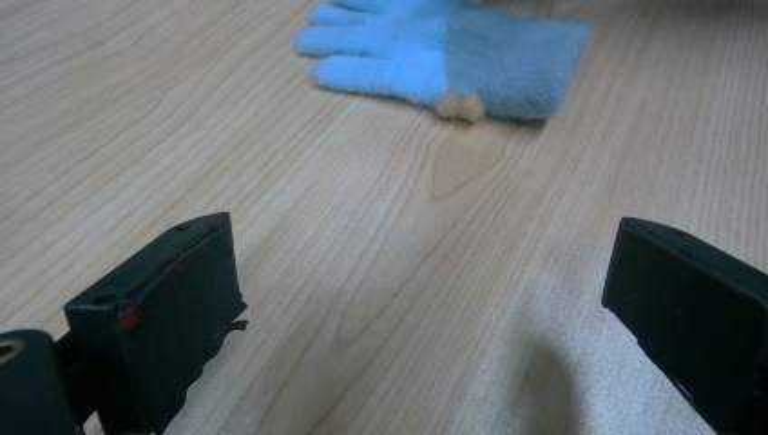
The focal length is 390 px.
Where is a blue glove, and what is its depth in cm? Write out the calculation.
Pixel: (453, 49)
Opposite edges: (303, 29), (572, 81)
Span in pixels = √((572 − 303)² + (81 − 29)²) = 274 px
Real span ≈ 12.5 cm
Depth = focal length × real span / span in pixels = 390 × 12.5 / 274 = 17.8 cm
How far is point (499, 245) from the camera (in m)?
0.13
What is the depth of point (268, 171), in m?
0.15
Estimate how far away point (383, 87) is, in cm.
16.5
